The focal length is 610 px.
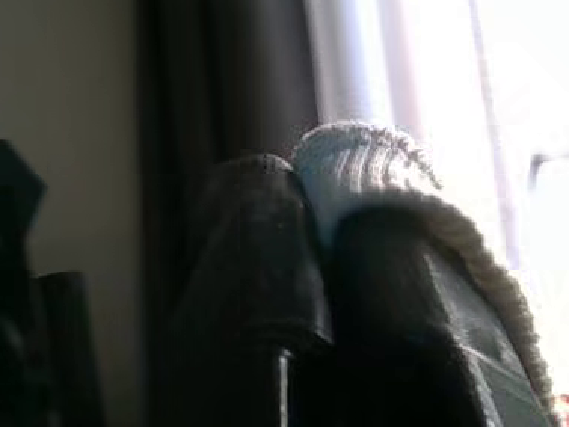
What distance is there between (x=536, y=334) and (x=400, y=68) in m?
0.918

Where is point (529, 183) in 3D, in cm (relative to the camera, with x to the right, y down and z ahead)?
(37.3, -4.5, 96.1)

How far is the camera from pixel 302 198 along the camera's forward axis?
0.247ft

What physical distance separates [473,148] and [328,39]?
0.285m

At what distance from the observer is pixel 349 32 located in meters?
0.975

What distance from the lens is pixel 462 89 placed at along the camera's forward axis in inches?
37.71

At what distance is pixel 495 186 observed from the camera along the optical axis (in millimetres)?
947

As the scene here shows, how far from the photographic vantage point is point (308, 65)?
3.551 ft

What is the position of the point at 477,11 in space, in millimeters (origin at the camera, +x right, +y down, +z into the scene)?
(295, -309, 966)

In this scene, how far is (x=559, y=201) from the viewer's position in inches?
37.76

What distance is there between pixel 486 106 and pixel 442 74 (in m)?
0.082

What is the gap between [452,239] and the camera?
0.250 feet

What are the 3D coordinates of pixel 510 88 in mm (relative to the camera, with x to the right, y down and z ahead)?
(344, -190, 960)

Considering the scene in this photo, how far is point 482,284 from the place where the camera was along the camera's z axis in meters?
0.077

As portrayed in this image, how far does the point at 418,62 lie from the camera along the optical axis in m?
0.957
